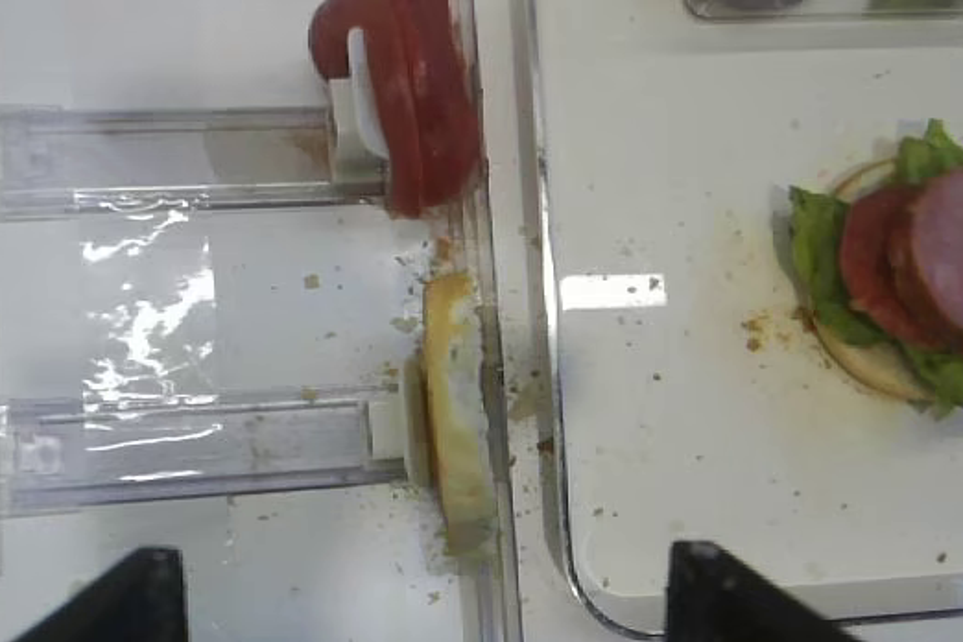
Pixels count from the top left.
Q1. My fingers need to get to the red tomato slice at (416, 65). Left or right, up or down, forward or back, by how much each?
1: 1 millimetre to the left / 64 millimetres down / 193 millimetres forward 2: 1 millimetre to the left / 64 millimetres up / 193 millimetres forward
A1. 2

